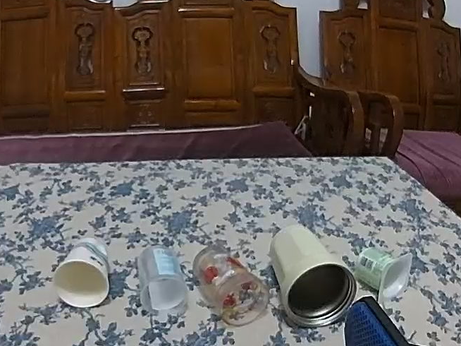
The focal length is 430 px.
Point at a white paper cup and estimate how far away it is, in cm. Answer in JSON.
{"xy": [81, 280], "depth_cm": 52.9}
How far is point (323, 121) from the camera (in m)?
1.288
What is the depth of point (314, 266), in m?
0.466
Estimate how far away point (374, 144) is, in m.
1.218
